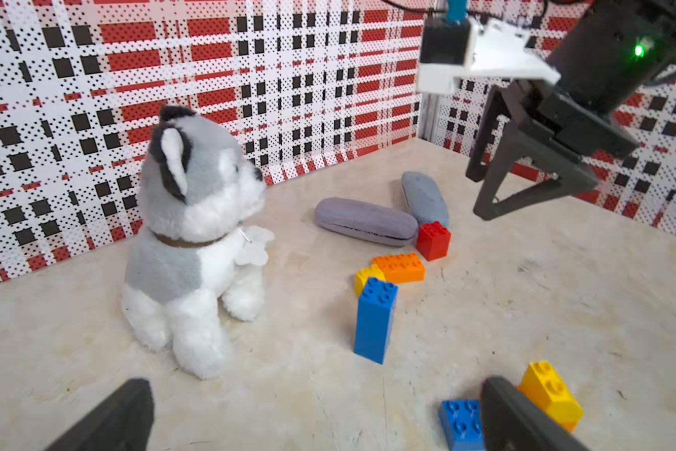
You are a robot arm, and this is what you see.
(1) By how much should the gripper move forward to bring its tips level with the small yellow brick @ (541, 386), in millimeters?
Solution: 119 millimetres
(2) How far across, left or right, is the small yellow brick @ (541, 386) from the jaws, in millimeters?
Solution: right by 184 millimetres
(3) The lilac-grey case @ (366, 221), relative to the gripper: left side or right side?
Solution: right
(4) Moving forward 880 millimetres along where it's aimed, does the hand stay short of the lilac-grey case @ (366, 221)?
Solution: no
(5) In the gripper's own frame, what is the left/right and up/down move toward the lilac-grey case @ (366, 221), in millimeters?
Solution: right by 81 millimetres; down by 168 millimetres
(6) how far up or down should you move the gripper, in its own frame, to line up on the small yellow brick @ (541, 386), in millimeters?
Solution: down by 159 millimetres
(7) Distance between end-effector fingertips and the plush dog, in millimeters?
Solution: 253 millimetres
